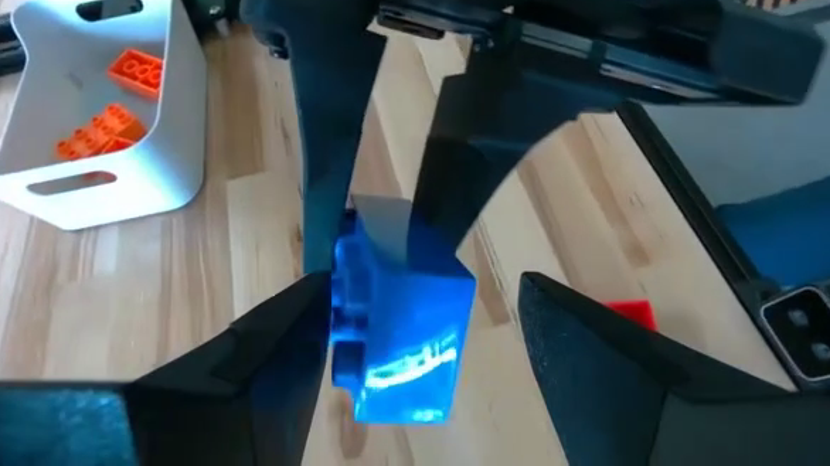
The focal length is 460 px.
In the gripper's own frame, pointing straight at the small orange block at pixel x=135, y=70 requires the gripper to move up.
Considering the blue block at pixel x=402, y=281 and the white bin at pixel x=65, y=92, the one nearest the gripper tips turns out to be the blue block.
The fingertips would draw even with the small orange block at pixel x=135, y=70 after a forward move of 339 millimetres.
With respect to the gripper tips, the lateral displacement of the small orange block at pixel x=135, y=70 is 245 millimetres to the left.
